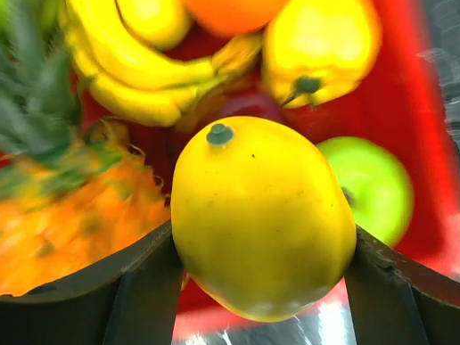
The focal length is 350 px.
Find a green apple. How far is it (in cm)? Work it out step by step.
Position in the image: (372, 187)
Edges: (350, 136), (401, 238)
Size in pixels = √((401 − 350)² + (238 − 136)²) = 114 px
True size ≈ 7.0 cm
Distance from the camera = focal length × true size / size in pixels = 350 × 7.0 / 114 = 21.5 cm
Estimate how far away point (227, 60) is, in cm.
22.1
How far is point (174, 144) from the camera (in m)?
0.227
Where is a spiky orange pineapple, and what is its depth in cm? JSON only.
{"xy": [55, 201], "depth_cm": 15.2}
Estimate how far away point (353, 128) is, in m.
0.277
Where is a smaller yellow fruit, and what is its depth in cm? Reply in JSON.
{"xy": [260, 218], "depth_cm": 10.4}
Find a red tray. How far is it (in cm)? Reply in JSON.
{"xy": [403, 85], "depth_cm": 20.7}
